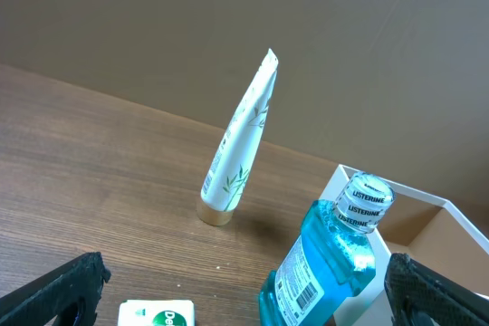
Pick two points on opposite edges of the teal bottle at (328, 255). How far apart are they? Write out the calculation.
Actual size ≈ 6.3 cm
Opposite edges: (298, 237), (370, 281)
Size in the image = √((370 − 298)² + (281 − 237)²) = 84 px
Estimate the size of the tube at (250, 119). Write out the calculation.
Actual size ≈ 20.7 cm
Opposite edges: (208, 223), (276, 58)
Size in the image = √((276 − 208)² + (223 − 58)²) = 178 px
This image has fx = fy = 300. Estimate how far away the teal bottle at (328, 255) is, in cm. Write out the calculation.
Depth = focal length × actual size / size in the image = 300 × 6.3 / 84 = 22.5 cm
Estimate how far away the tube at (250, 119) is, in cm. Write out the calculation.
Depth = focal length × actual size / size in the image = 300 × 20.7 / 178 = 34.9 cm
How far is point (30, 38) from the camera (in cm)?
51.5
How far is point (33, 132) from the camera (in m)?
0.399
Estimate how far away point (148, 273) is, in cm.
28.1
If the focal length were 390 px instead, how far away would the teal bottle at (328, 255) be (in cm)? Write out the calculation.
Depth = focal length × actual size / size in the image = 390 × 6.3 / 84 = 29.2 cm
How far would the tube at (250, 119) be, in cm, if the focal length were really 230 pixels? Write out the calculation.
Depth = focal length × actual size / size in the image = 230 × 20.7 / 178 = 26.7 cm
